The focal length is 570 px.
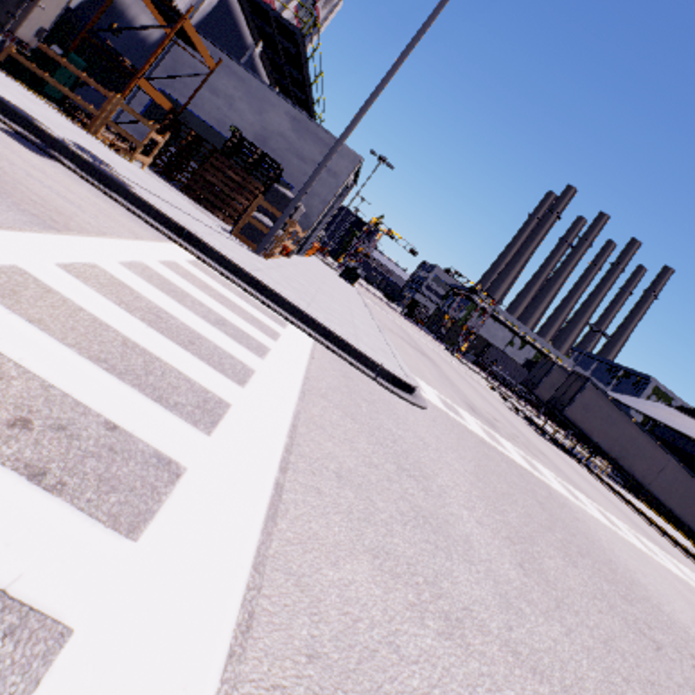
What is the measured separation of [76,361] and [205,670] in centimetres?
221

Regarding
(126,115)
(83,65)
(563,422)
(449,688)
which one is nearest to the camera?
(449,688)

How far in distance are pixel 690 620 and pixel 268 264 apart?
11570mm

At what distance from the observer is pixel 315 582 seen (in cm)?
318

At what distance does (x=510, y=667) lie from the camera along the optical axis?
370cm

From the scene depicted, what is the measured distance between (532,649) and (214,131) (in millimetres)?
22072

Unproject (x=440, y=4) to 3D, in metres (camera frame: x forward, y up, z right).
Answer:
(14.11, 8.95, 2.46)

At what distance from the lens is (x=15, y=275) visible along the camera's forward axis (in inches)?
174

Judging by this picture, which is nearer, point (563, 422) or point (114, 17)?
point (114, 17)

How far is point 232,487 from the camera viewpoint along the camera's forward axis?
3.57m

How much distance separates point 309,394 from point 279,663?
4.35 m

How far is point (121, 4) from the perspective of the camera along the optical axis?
17859 mm

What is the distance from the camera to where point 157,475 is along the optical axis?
3.19 m

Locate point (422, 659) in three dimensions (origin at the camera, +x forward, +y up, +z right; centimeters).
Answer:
(315, -164, 42)

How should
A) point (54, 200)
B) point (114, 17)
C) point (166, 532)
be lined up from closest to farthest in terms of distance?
1. point (166, 532)
2. point (54, 200)
3. point (114, 17)

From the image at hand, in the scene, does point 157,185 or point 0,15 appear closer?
point 0,15

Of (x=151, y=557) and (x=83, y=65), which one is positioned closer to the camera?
(x=151, y=557)

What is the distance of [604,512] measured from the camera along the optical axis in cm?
1646

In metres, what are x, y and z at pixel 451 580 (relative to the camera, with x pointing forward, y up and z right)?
(4.38, -1.73, 0.81)

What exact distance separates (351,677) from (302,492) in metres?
1.57

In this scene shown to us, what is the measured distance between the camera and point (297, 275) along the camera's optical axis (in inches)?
698

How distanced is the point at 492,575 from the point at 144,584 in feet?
11.6

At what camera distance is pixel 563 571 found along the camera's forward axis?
268 inches
